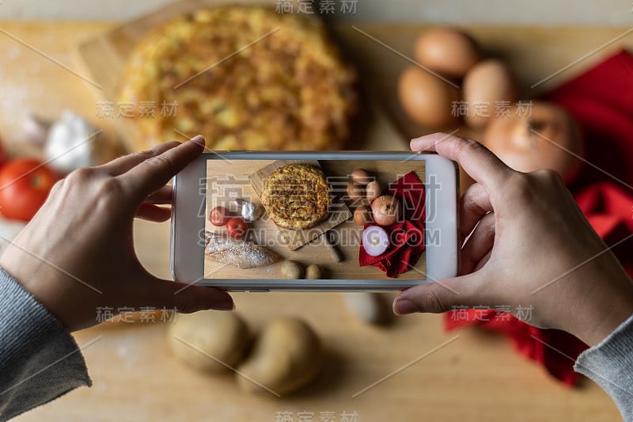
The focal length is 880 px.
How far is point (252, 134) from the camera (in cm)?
83.7
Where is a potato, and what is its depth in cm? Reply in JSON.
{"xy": [282, 358], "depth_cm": 82.4}
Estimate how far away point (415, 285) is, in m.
0.688
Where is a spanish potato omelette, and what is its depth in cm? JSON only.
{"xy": [241, 81], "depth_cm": 84.9}
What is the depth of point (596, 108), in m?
0.897
